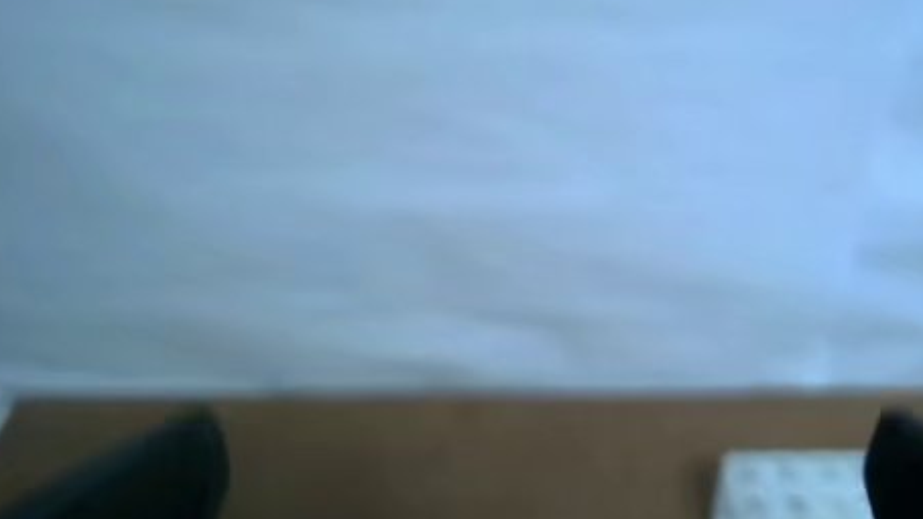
For the TCP to aim directly at the rack at (793,505), the required in-plane correction is 15.8 cm right and 31.2 cm down.
